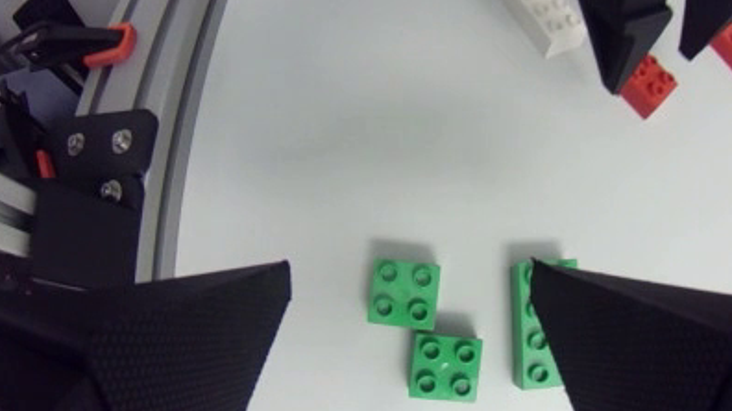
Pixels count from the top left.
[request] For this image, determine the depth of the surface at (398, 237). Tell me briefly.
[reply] Roughly 221 mm.
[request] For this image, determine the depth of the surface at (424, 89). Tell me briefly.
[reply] Roughly 244 mm.
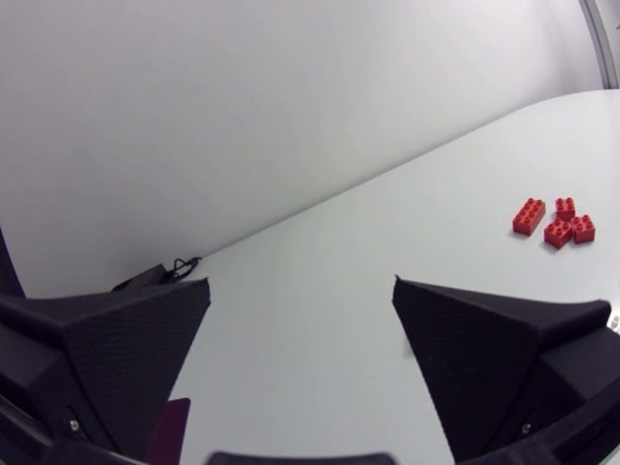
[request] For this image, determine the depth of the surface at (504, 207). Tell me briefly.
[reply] Roughly 406 mm.
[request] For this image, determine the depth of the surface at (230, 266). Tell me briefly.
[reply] Roughly 707 mm.
